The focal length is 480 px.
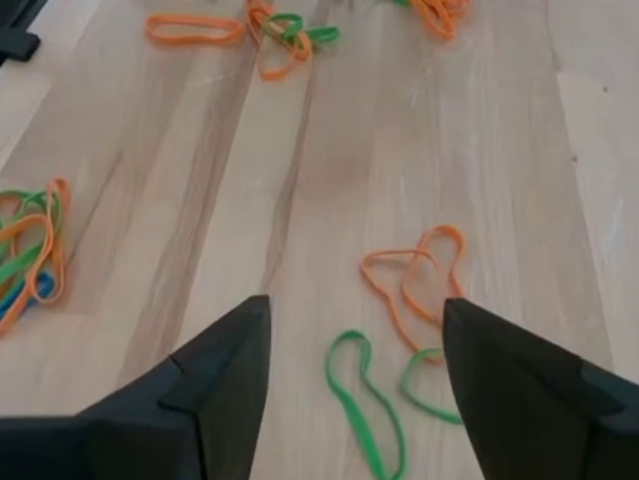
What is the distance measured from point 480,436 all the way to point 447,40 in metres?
0.370

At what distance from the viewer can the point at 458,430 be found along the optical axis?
0.785 feet

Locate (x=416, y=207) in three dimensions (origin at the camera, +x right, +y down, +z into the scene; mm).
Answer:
(61, -20, 305)

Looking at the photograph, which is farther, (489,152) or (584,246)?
(489,152)

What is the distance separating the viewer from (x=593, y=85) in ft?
1.225

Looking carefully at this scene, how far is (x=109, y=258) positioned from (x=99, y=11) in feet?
0.765

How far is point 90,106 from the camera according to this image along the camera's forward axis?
333 millimetres

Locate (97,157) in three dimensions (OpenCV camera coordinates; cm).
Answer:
(-14.4, -5.4, 31.1)

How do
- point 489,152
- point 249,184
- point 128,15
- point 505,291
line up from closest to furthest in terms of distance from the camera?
point 505,291
point 249,184
point 489,152
point 128,15

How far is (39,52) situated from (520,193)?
0.363 meters

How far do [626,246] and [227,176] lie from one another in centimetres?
25.4

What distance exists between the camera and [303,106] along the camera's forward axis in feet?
1.130

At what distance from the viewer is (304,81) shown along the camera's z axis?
0.357 meters

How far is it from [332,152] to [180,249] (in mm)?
119

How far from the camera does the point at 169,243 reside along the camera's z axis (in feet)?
0.926

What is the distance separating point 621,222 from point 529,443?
11.40 inches

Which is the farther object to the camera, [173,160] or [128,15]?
[128,15]

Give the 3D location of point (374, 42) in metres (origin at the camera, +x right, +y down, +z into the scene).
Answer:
(0.044, -0.159, 0.385)

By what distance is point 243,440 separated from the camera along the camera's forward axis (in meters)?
0.084

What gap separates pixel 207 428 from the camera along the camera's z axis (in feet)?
0.207

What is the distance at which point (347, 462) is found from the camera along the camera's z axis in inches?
9.01

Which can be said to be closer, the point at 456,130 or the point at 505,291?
the point at 505,291

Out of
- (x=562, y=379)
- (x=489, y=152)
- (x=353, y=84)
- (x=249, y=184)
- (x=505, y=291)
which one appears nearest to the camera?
(x=562, y=379)
